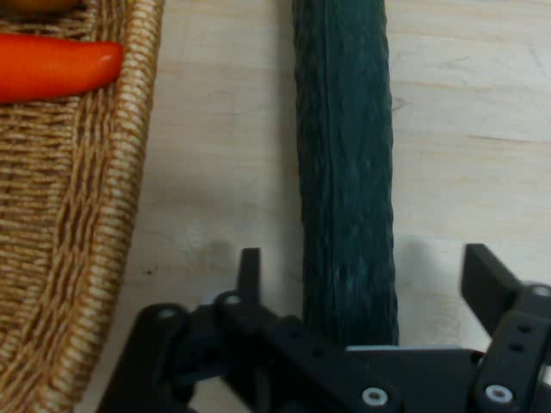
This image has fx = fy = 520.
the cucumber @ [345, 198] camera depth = 20.4 cm
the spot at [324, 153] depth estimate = 21.2 cm
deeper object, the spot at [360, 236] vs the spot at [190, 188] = the spot at [190, 188]
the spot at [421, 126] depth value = 24.7 cm
